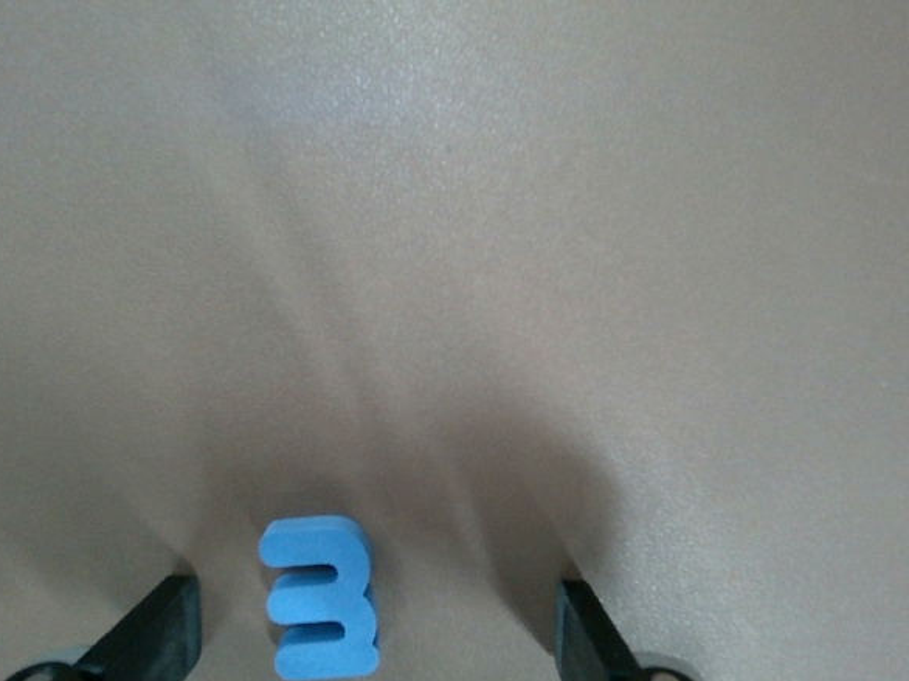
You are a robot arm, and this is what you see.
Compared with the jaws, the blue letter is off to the left.
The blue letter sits 13.4 cm from the camera.
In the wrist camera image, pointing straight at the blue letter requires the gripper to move up.
